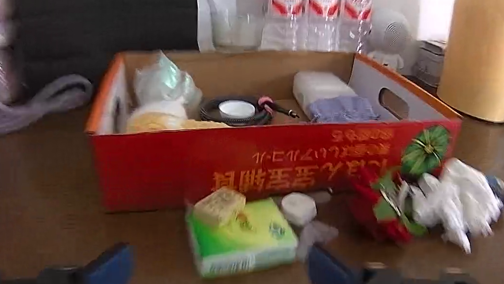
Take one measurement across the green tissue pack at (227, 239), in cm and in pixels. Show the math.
True span ≈ 6.9 cm
Edges: (190, 245), (292, 229)
Span in the image = √((292 − 190)² + (245 − 229)²) = 103 px
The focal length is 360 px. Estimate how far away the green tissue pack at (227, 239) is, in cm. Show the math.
Depth = focal length × true span ÷ span in the image = 360 × 6.9 ÷ 103 = 24.1 cm
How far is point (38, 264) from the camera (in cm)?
22.6
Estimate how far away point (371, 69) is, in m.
0.441
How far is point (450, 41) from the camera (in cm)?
48.8
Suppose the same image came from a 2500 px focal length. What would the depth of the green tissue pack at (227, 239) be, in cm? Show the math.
Depth = focal length × true span ÷ span in the image = 2500 × 6.9 ÷ 103 = 167.5 cm
